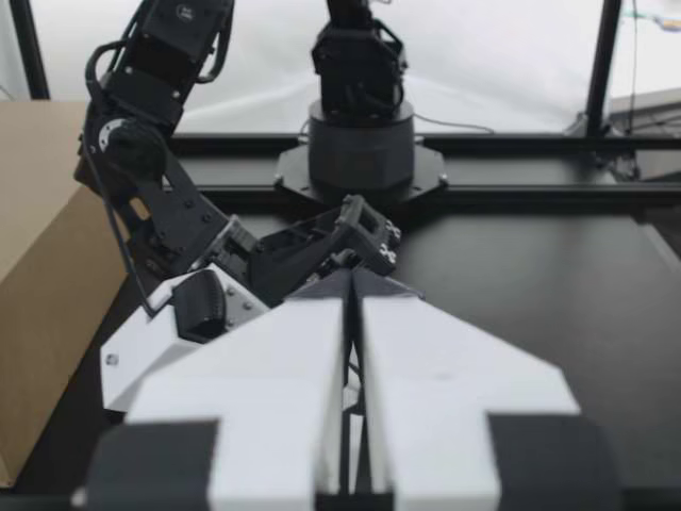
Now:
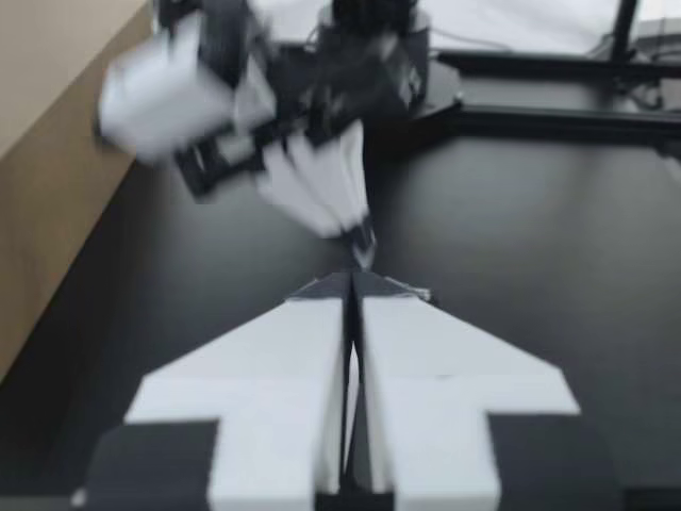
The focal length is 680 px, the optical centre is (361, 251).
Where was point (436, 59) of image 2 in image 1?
[421, 143]
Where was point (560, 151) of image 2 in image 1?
[544, 224]
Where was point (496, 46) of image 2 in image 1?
[478, 129]
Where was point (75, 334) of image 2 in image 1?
[87, 422]
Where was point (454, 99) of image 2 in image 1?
[440, 180]
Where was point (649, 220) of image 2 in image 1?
[633, 284]
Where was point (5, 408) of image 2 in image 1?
out of view
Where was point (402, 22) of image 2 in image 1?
[388, 114]
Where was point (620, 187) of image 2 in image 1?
[603, 255]
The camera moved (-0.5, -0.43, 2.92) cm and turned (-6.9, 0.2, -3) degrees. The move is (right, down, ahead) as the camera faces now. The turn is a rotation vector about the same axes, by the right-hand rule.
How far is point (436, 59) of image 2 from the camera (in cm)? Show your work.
Match in image 1: (421, 143)
Lens distortion: small
Without the rotation = (421, 143) rotated by (6.9, -0.2, 3) degrees = (428, 60)
Disparity in x = 428 - 436 = -8 px, too small to triangulate
Depth by eye ≈ 85.1 cm
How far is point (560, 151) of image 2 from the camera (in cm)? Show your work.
Match in image 1: (544, 224)
Lens distortion: small
Without the rotation = (544, 224) rotated by (6.9, -0.2, 3) degrees = (547, 151)
Disparity in x = 547 - 560 = -13 px
Pixels from centre = 547 - 361 = 186 px
Depth = (focal length * move right - pixels from centre * move ahead) / disparity = (680 * (-0.5) - 186 * 2.92) / (-13) = (-340 - 543.12) / (-13) = -883.12 / (-13) = 67.9 cm
